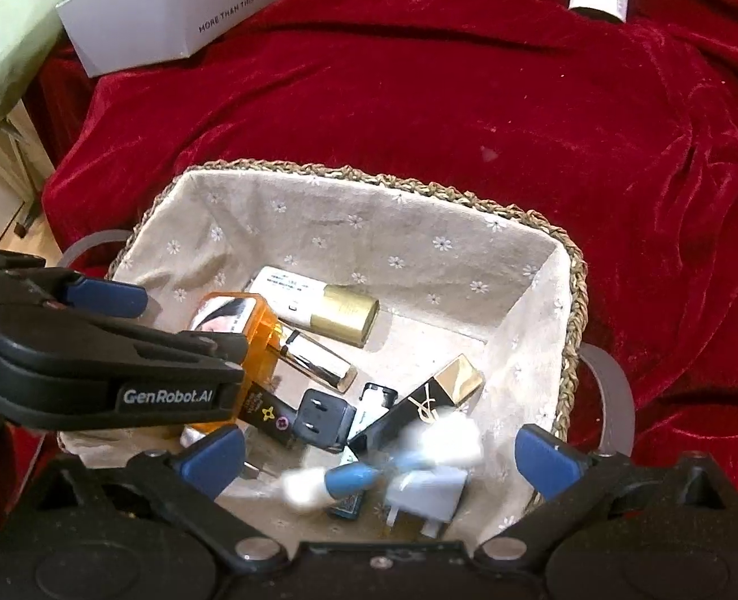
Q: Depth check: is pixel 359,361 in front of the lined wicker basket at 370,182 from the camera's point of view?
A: no
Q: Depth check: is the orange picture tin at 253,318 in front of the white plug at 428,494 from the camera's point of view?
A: no
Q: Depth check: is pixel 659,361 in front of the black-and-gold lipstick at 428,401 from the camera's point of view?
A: yes
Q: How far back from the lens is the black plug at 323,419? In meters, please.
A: 0.215 m
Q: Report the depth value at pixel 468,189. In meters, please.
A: 0.208 m
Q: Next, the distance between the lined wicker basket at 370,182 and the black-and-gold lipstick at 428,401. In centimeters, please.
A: 11.4 cm
